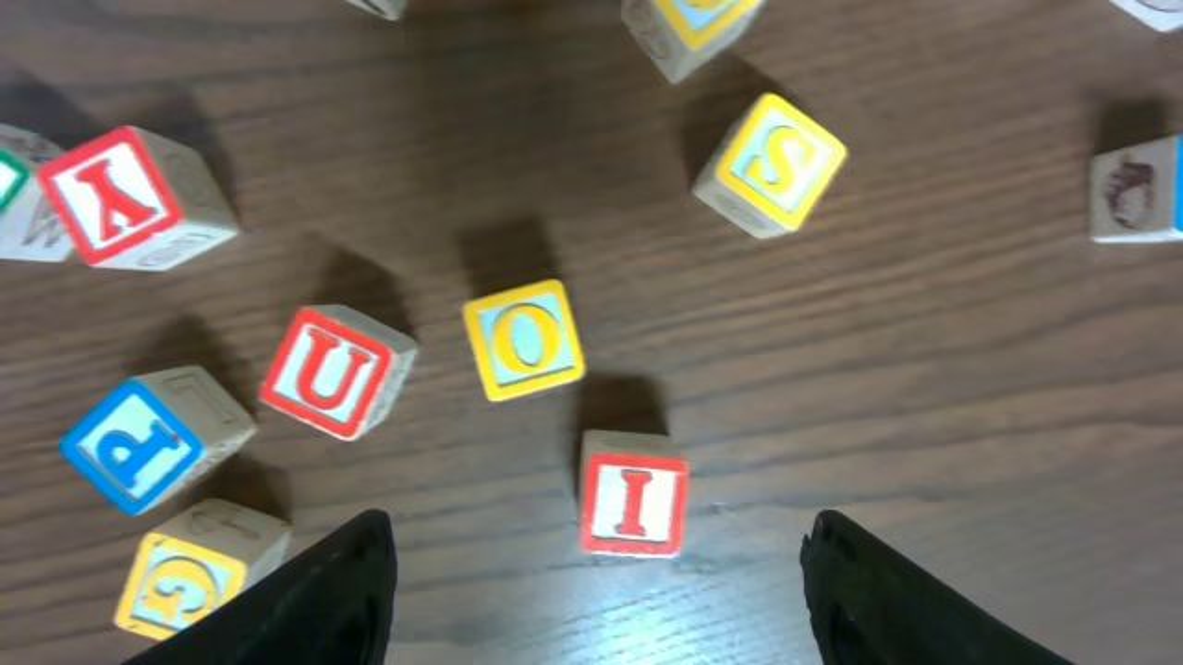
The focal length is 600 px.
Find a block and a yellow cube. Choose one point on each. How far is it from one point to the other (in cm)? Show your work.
Block: pixel (170, 423), depth ≈ 16.8 cm
Yellow cube: pixel (520, 322), depth ≈ 17.2 cm
Offset across the image ≈ 10.2 cm
Depth offset = 17.2 - 16.8 = 0.4 cm
Total distance = √(offset across the image² + depth offset²) = √(10.2² + 0.4²) = 10.2 cm
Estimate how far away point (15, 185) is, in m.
0.16
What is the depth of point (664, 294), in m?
0.20
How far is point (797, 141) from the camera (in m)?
0.17
